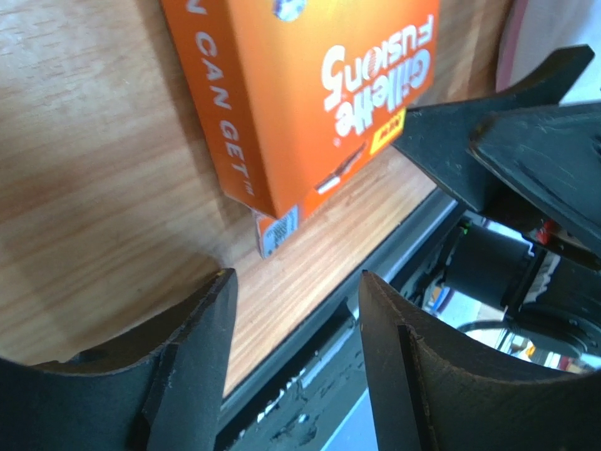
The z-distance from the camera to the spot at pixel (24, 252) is 9.0cm.
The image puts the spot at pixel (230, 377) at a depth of 17.9cm.
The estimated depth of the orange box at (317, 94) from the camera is 11.6cm.
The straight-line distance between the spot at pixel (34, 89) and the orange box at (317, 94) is 6.8cm.
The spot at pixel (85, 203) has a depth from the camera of 9.7cm.
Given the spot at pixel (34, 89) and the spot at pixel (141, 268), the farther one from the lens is the spot at pixel (141, 268).
